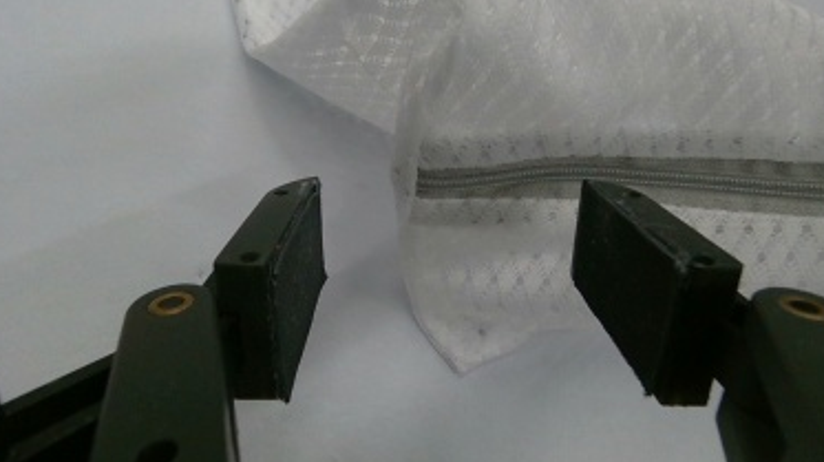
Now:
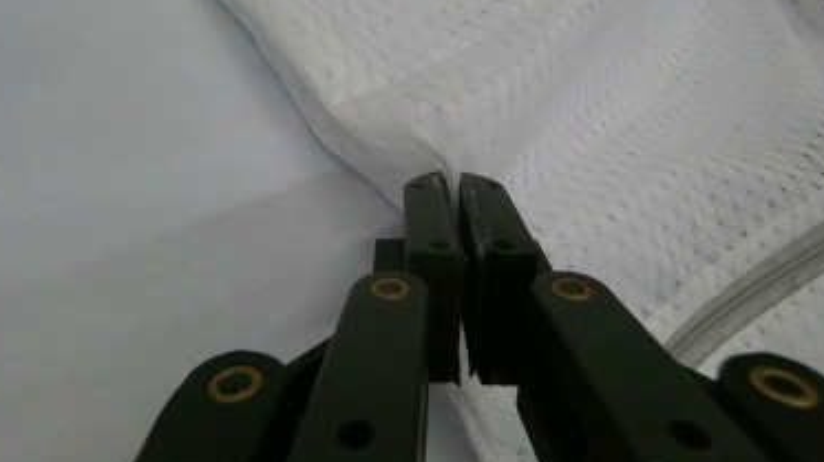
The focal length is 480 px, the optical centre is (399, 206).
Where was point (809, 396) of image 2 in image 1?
on the gripper
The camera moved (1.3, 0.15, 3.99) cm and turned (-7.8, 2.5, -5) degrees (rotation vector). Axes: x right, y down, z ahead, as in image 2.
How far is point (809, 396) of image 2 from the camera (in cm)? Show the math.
In image 1: it moves with the camera, so can't triangulate
Estimated depth ≈ 5.3 cm
